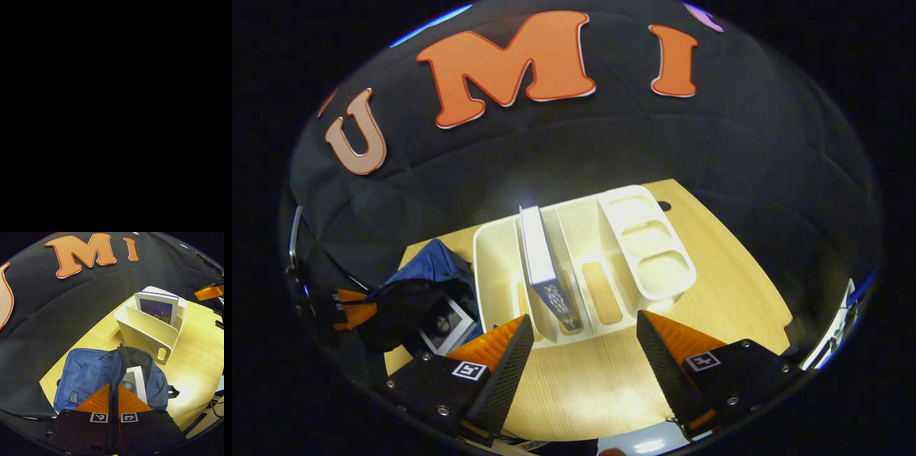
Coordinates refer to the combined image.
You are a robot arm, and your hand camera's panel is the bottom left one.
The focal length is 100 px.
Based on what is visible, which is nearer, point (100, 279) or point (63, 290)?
point (63, 290)

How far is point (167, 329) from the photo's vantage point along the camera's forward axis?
32.3 cm

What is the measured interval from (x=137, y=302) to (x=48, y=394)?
27.54 inches

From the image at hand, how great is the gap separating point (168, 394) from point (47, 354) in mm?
580

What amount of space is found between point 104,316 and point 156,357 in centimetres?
44.8

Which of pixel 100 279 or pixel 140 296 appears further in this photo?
pixel 100 279

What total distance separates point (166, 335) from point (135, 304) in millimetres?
207

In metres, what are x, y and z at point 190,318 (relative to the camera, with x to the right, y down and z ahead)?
(0.490, -0.179, 0.458)

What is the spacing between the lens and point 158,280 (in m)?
0.672

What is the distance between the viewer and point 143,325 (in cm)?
39.7

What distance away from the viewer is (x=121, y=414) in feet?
0.209

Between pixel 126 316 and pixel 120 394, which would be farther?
pixel 126 316

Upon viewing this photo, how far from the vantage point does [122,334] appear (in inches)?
16.79

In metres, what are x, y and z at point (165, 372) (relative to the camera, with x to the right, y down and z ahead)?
(0.214, 0.127, 0.340)

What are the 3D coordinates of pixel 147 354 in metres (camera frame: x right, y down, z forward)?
(0.112, 0.038, 0.301)

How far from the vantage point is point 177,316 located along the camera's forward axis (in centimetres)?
33.6

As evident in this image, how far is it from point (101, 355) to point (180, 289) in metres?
1.202

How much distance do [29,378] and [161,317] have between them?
0.745 m

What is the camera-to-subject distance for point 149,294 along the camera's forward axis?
29.3 cm

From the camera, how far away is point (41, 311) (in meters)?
0.309

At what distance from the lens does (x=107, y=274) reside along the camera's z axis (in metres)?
0.417

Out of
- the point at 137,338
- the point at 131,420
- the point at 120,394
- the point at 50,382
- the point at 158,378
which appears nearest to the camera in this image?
the point at 131,420

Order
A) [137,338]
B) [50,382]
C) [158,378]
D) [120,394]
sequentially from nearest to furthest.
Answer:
[120,394] → [158,378] → [137,338] → [50,382]
